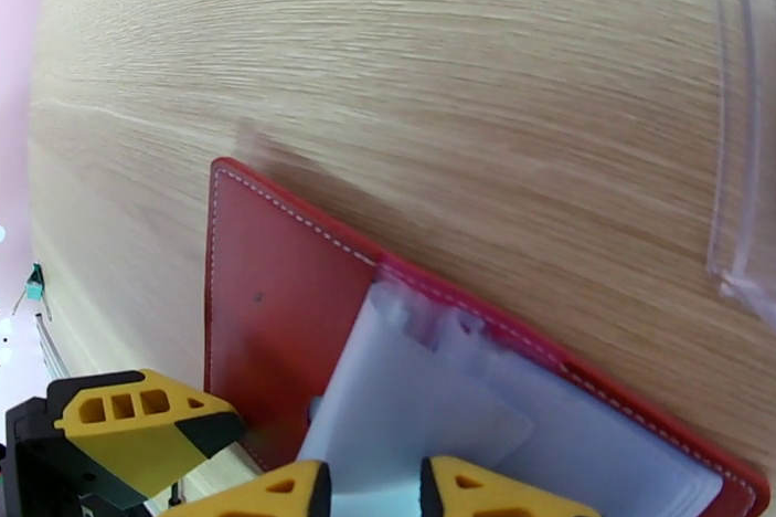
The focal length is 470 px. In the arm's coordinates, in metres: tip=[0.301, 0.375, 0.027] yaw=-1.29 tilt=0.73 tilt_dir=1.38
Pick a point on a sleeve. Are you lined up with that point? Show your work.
Sleeve: at (410, 420)
Going straight down, the gripper lands at: (405, 457)
Error right in the image ≈ 0.001 m
Error up in the image ≈ 0.010 m
Image right, in the arm's axes = (cos(yaw), sin(yaw)) = (cos(-1.29), sin(-1.29)) = (0.277, -0.961)
Image up, in the arm's axes = (-sin(yaw), cos(yaw)) = (0.961, 0.277)
Move = error right × image right + error up × image up = 0.001 × (0.277, -0.961) + 0.010 × (0.961, 0.277) = (0.010, 0.002) m
New position = tip + move = (0.301, 0.375) + (0.010, 0.002) = (0.311, 0.377) m
Distance to move = √(0.010² + 0.002²) = 0.010 m
Lined up (within 0.02 m)? 0.010 < 0.02, so yes
